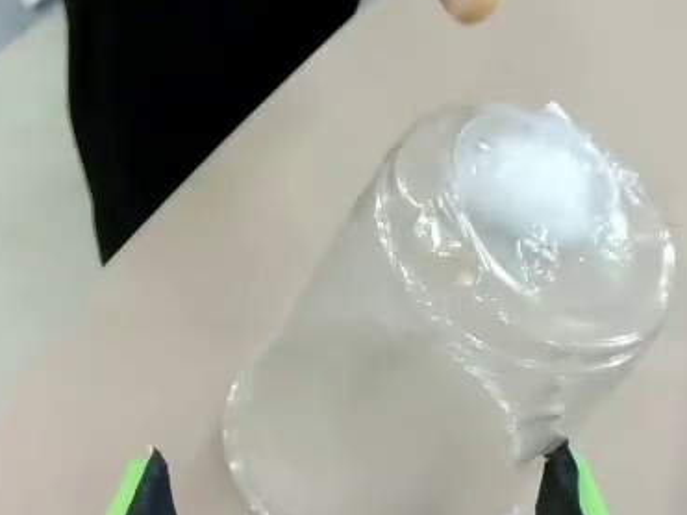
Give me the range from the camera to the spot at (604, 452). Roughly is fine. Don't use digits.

Twenty-one centimetres.

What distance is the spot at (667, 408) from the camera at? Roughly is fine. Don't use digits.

Twenty-three centimetres.

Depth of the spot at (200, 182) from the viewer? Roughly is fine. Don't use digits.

Twenty-four centimetres.

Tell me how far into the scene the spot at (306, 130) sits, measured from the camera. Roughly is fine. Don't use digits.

Twenty-seven centimetres.

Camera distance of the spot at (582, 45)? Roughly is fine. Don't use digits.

Thirty-seven centimetres.

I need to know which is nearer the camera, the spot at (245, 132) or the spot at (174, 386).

The spot at (174, 386).

